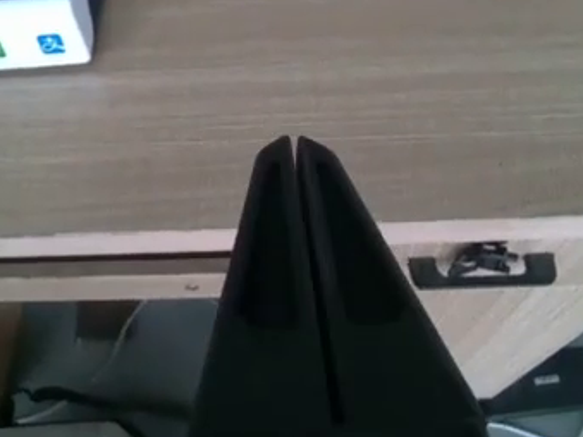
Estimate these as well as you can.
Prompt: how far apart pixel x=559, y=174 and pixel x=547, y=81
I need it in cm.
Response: ~7.9 cm

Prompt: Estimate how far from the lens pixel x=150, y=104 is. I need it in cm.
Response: ~39.6 cm

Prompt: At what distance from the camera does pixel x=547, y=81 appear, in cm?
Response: ~41.4 cm

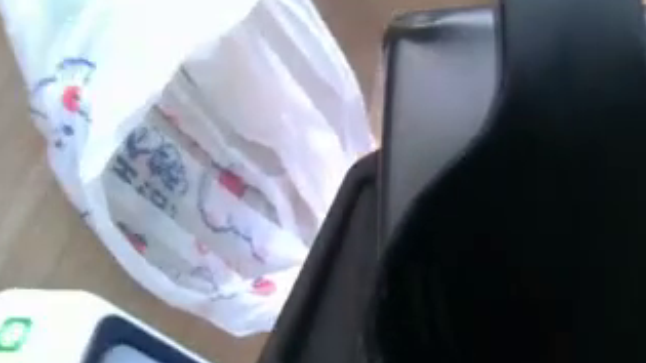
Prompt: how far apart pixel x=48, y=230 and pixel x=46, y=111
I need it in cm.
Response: ~8.0 cm

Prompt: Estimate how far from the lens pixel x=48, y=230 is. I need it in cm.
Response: ~40.4 cm

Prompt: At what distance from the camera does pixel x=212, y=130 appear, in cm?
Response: ~54.6 cm

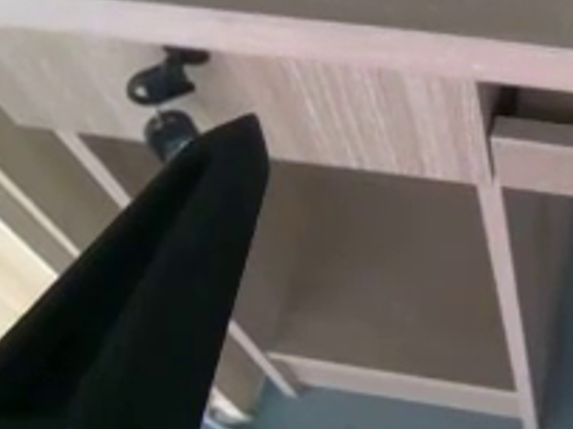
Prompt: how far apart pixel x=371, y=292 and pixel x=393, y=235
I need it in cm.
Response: ~6.7 cm

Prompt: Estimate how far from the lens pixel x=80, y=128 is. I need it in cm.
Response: ~57.4 cm

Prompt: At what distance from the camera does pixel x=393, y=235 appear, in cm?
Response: ~98.9 cm

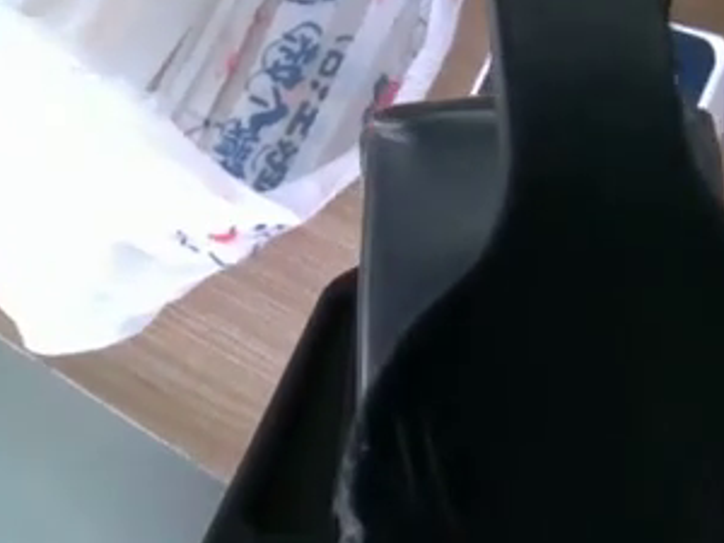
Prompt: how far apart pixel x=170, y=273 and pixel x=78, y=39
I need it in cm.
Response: ~16.0 cm

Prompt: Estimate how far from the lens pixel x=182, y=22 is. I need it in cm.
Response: ~46.9 cm

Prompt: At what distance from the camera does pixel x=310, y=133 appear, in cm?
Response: ~42.7 cm

